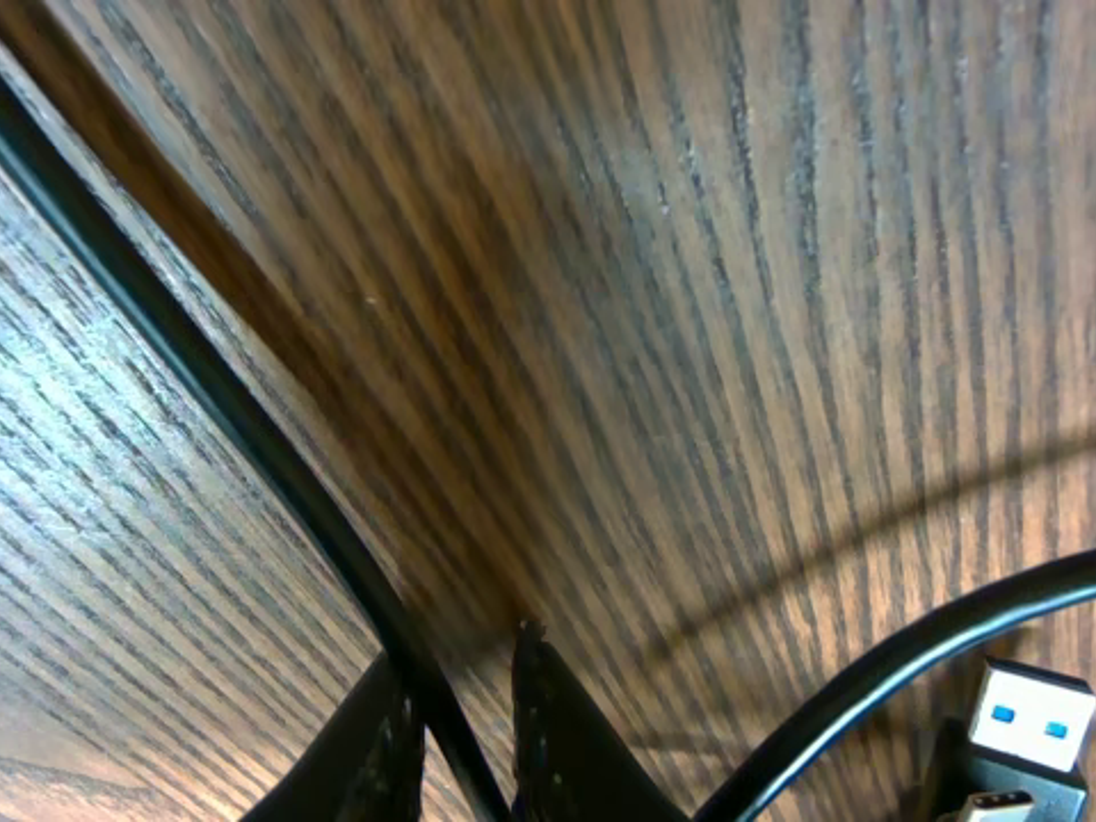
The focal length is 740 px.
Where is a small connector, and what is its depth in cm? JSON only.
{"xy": [1035, 704], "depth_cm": 10.2}
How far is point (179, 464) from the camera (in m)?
0.077
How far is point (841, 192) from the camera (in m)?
0.068
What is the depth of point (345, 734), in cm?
6.7
